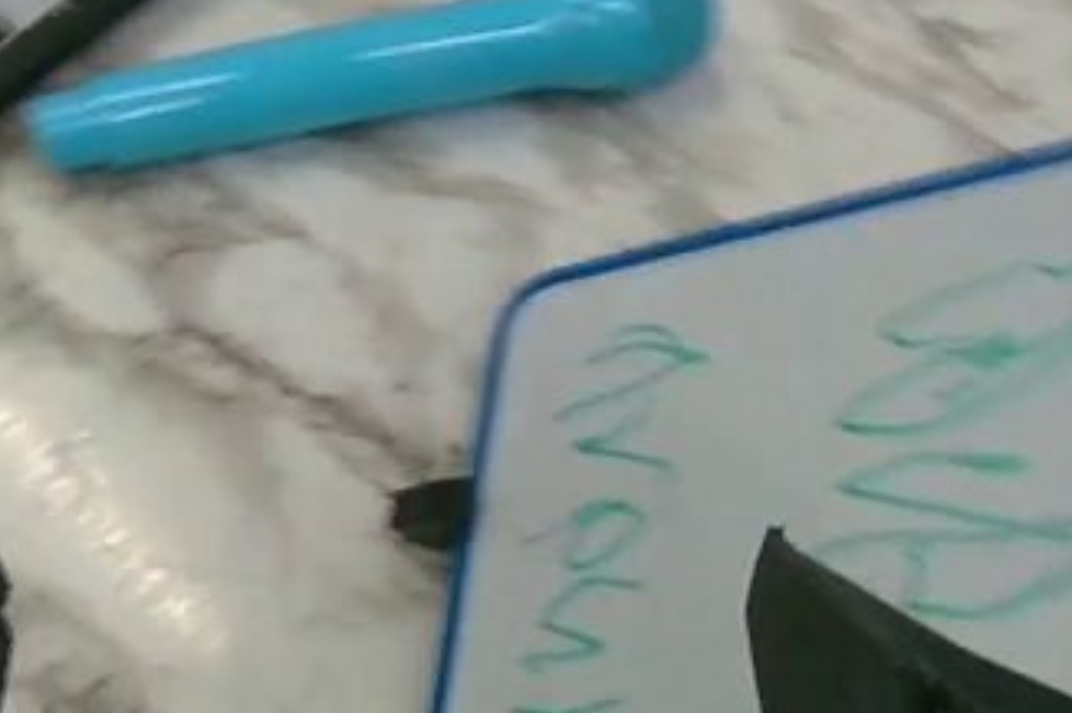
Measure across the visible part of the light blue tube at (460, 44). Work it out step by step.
True span ≈ 23.6 cm
Edges: (23, 111), (715, 6)
Span in pixels = √((715 − 23)² + (111 − 6)²) = 700 px
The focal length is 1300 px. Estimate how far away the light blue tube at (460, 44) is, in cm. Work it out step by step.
Depth = focal length × true span ÷ span in pixels = 1300 × 23.6 ÷ 700 = 43.8 cm
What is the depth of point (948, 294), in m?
0.313
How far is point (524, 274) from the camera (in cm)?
44.4
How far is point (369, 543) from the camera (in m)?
0.403
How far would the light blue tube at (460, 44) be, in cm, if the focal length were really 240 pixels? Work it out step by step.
Depth = focal length × true span ÷ span in pixels = 240 × 23.6 ÷ 700 = 8.1 cm
